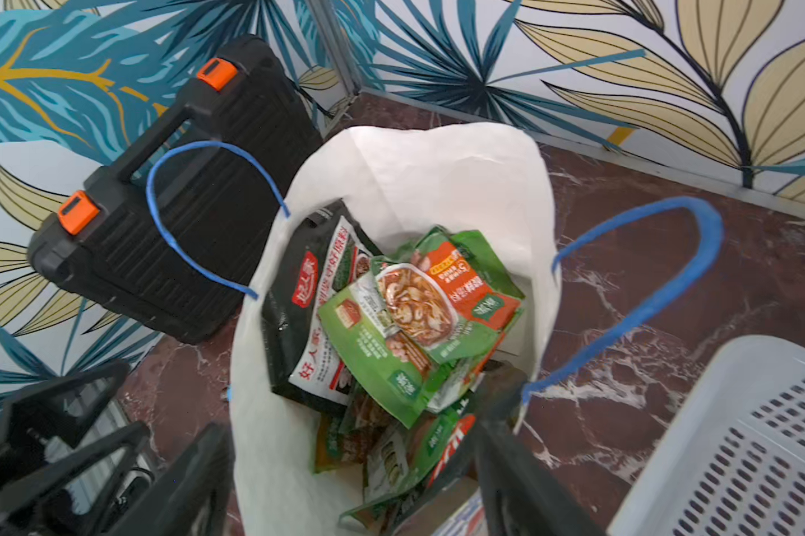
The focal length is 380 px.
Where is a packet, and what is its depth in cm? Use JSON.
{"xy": [329, 250], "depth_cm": 36.3}
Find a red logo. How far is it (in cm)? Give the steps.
Position in the image: (307, 276)
Opposite edges: (300, 306), (314, 255)
Apparent size = √((314 - 300)² + (306 - 255)²) = 53 px
True size ≈ 4.4 cm
Depth = focal length · true size / apparent size = 380 · 4.4 / 53 = 31.5 cm
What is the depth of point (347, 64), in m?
0.804
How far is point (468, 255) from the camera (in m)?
0.445
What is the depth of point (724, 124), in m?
0.441
